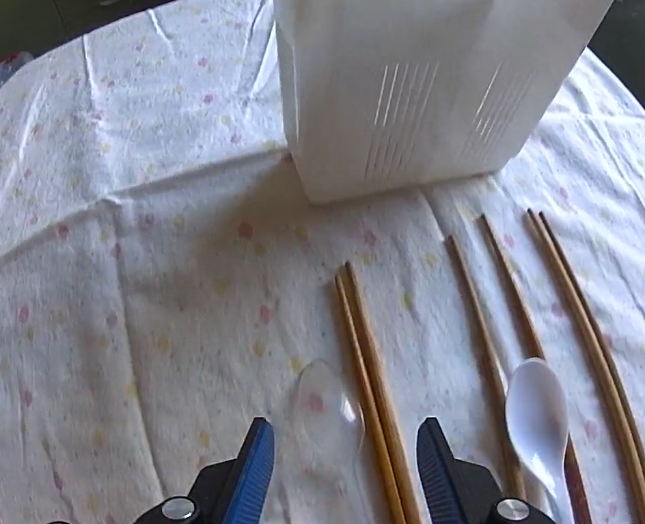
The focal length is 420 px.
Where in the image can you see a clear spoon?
(328,417)

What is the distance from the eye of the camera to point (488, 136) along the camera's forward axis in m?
0.208

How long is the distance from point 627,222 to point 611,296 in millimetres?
69

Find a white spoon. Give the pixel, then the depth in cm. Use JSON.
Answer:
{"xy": [538, 420], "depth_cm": 18.0}

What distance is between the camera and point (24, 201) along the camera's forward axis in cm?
23.8

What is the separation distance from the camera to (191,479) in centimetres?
16.8

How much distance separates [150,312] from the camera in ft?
0.668

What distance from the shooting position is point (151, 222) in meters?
0.227

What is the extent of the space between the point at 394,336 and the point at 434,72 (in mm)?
124

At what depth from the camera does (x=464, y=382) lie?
192 mm

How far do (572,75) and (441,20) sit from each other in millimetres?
275

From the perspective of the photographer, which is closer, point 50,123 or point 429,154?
point 429,154

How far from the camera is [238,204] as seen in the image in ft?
0.762

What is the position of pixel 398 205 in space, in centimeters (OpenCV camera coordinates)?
(4.2, -3.2, 23.4)

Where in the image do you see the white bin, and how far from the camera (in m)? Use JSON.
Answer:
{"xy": [437, 65], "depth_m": 0.153}

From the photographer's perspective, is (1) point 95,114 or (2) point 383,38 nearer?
(2) point 383,38

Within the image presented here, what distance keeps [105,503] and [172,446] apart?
0.048m

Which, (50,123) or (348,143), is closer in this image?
(348,143)

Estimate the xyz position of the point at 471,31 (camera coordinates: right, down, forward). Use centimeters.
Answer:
(5.4, -9.1, 13.7)

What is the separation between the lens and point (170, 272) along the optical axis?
0.214 meters
